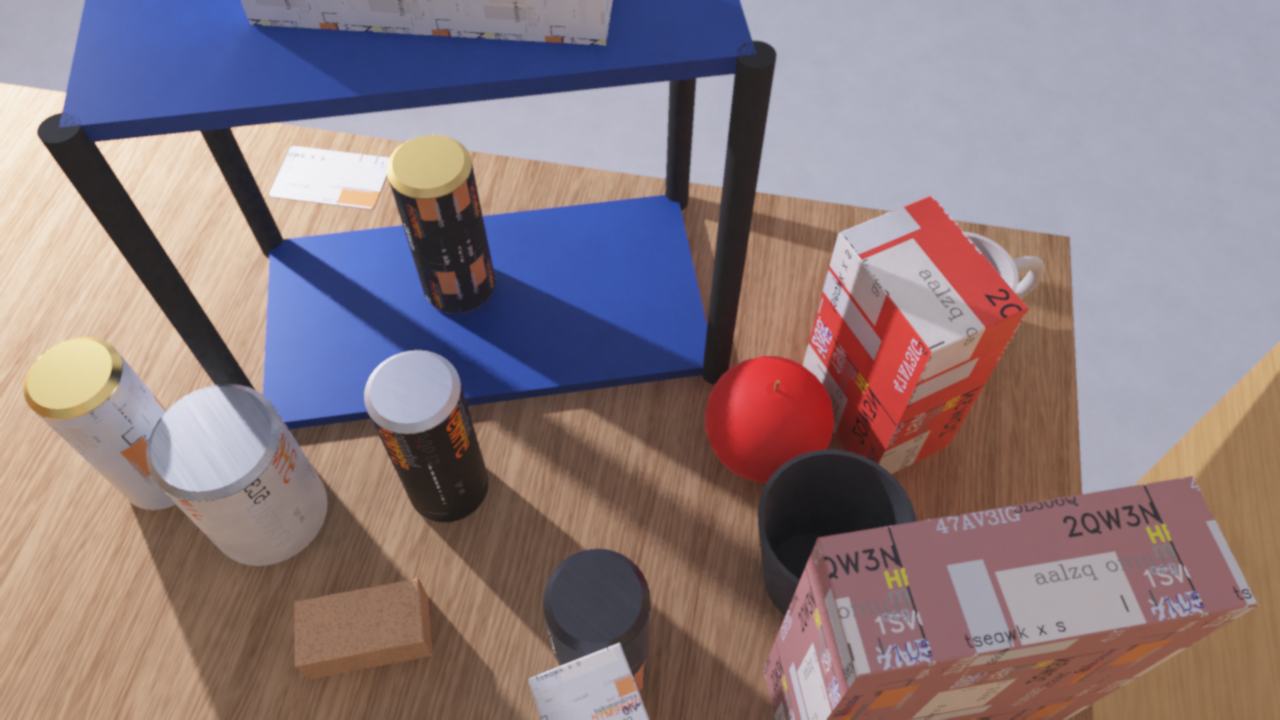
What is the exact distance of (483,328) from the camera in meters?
0.720

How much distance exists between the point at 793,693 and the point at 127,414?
0.403 meters

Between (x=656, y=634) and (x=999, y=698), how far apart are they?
0.208 m

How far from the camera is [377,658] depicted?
592 millimetres

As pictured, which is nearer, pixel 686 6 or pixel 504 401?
pixel 686 6

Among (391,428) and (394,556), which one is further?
(394,556)

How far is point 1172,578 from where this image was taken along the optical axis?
1.358 feet

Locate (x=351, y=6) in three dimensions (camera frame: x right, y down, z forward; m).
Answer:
(-0.133, -0.163, 0.461)

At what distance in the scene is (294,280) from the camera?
0.742m

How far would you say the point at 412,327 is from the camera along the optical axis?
721 mm

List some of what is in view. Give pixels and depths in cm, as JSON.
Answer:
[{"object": "box", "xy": [908, 333], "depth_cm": 54.1}]

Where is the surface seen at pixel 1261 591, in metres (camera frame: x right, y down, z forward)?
(0.511, 0.190, 0.824)

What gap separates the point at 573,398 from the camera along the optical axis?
70.3cm

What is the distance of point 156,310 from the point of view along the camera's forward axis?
2.431 feet

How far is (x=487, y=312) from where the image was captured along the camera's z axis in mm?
728

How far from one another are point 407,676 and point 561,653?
144mm

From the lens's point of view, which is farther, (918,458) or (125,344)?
(125,344)

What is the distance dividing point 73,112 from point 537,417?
34.2cm
